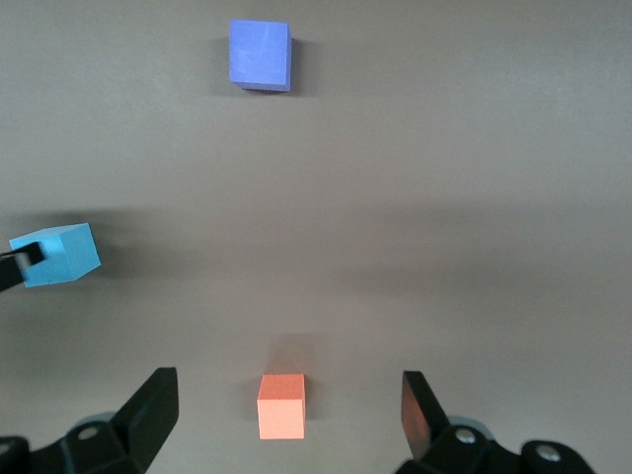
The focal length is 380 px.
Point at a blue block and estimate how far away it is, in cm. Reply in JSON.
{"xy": [260, 43], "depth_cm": 39.1}
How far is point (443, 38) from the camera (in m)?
0.447
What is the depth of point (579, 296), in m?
0.531
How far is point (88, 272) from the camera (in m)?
0.483
